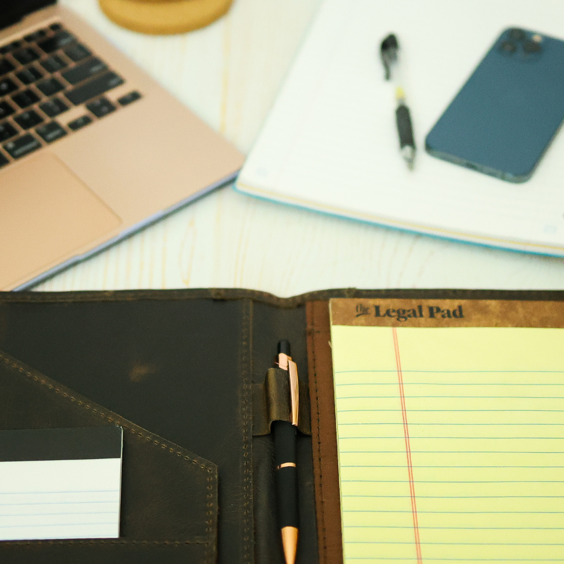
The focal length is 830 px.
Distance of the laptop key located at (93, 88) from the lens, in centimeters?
57.0 centimeters

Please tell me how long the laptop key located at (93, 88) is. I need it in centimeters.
3.9 centimeters

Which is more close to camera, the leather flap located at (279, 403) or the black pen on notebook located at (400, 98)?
the leather flap

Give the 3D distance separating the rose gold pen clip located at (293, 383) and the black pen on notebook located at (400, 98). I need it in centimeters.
22.6 centimeters

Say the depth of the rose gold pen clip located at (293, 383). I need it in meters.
0.456 meters

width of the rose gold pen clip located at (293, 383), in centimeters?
0.4 centimeters

